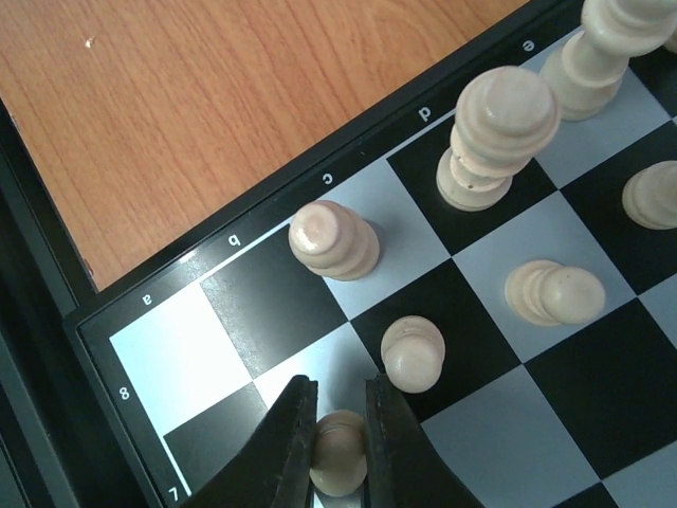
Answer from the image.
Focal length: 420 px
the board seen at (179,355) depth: 118mm
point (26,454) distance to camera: 145mm
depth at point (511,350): 103mm
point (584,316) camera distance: 77mm
